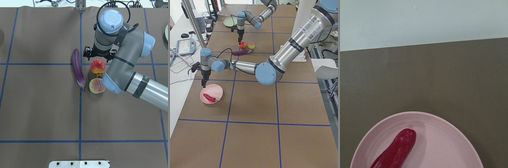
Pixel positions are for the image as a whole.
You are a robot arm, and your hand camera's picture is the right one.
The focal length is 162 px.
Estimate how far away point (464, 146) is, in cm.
22.9
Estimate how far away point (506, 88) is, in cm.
25.4
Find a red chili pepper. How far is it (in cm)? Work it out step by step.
Location: (396, 151)
Edge pixels: (389, 146), (404, 160)
Span in pixels = √((404 - 389)² + (160 - 146)²) = 21 px
Real span ≈ 3.1 cm
Depth = focal length × real span / span in pixels = 162 × 3.1 / 21 = 23.9 cm
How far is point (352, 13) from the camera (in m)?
0.491
